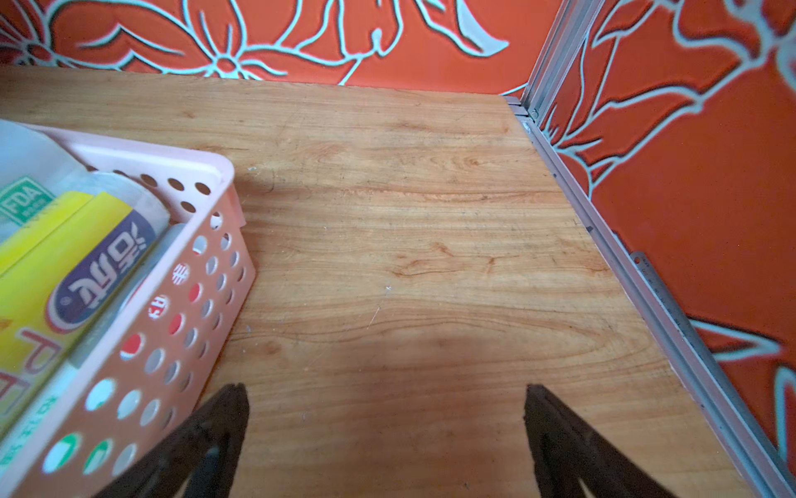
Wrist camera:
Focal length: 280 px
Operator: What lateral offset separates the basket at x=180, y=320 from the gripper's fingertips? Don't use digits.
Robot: Four inches to the left.
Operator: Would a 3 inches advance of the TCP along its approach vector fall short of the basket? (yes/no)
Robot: No.
